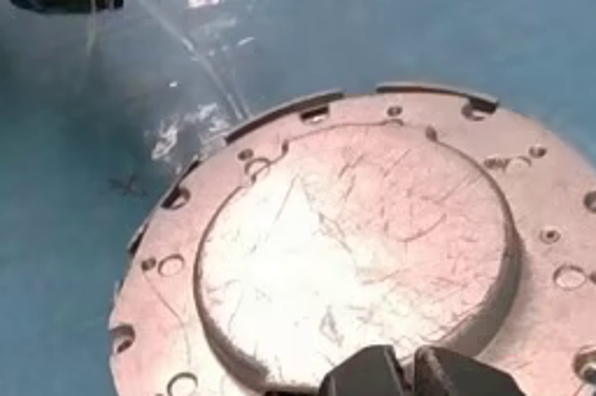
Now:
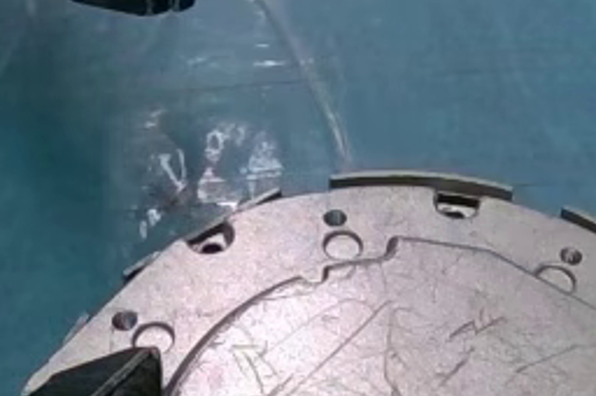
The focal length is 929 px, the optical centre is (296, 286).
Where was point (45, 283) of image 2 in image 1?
[52, 268]
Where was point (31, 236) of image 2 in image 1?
[35, 240]
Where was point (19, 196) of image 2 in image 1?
[19, 216]
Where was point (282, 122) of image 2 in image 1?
[194, 106]
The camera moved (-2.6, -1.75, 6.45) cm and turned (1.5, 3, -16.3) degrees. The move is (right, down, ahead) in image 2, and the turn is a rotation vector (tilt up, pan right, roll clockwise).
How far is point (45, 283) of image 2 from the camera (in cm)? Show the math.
Match in image 1: (52, 268)
Lens distortion: small
Without the rotation = (52, 268) rotated by (-1.5, -3, 16.3) degrees = (12, 216)
Disparity in y = 216 - 283 = -67 px
Pixels from centre = 216 - 286 = -70 px
Depth = (focal length * move down - pixels from centre * move ahead) / disparity = (929 * (-1.75) - (-70) * 6.45) / (-67) = (-1625.75 - (-451.5)) / (-67) = -1174.25 / (-67) = 17.5 cm
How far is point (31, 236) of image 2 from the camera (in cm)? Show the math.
Match in image 1: (35, 240)
Lens distortion: small
Without the rotation = (35, 240) rotated by (-1.5, -3, 16.3) degrees = (3, 184)
Disparity in y = 184 - 236 = -52 px
Pixels from centre = 184 - 286 = -102 px
Depth = (focal length * move down - pixels from centre * move ahead) / disparity = (929 * (-1.75) - (-102) * 6.45) / (-52) = (-1625.75 - (-657.9)) / (-52) = -967.85 / (-52) = 18.6 cm
